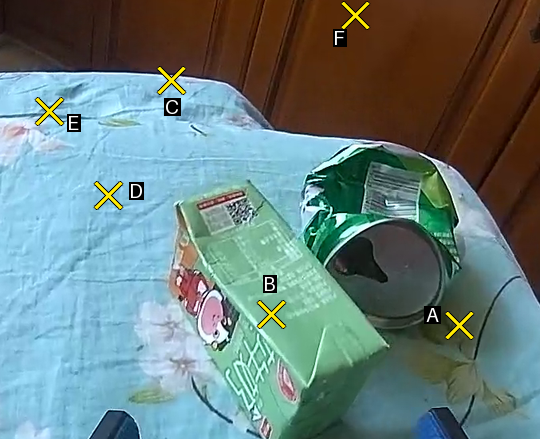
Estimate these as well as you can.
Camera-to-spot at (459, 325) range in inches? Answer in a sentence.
Measured from the camera, the spot at (459, 325) is 9.3 in away.
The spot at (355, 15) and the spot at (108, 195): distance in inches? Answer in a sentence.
The spot at (355, 15) and the spot at (108, 195) are 25.5 in apart.
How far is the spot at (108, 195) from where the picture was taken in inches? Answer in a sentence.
From where the picture was taken, the spot at (108, 195) is about 10.0 in away.
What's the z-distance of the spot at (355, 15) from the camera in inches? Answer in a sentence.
The distance from the camera to the spot at (355, 15) comes out to 30.3 in.
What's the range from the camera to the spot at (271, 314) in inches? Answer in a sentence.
Measured from the camera, the spot at (271, 314) is 6.1 in away.
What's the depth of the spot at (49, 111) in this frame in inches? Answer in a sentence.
In this image, the depth of the spot at (49, 111) is roughly 16.2 in.
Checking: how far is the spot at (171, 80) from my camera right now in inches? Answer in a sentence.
Relative to the camera, the spot at (171, 80) sits at a depth of 19.8 in.
